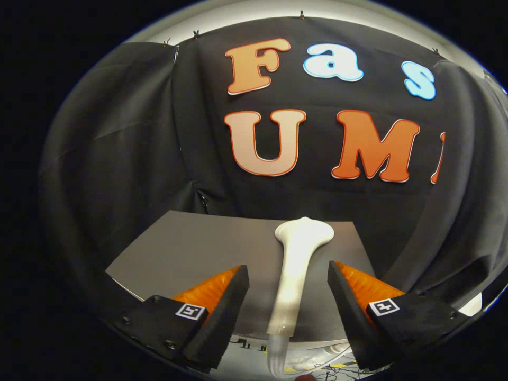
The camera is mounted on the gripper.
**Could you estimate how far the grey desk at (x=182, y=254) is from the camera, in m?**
0.323 meters

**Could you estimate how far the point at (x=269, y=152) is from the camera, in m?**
0.742 meters

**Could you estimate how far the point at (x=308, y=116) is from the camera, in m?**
0.606 meters

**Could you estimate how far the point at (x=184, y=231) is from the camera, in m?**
0.397 meters

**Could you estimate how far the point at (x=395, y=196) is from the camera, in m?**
0.591 meters

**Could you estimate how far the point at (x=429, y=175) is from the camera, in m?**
0.472 meters

